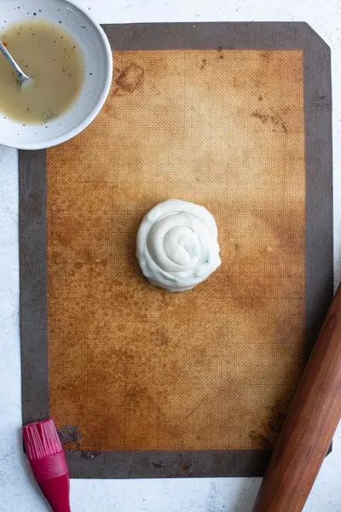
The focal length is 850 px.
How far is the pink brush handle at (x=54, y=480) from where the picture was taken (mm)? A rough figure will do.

784 millimeters

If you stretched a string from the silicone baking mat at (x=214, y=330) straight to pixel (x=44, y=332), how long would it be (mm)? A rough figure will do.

159 millimeters

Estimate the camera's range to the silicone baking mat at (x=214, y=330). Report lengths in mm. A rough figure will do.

803 millimeters

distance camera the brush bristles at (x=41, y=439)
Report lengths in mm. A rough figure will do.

790 millimeters

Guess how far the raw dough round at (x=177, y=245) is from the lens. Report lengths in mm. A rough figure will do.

748 millimeters

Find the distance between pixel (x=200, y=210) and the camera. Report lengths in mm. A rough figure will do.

783 millimeters

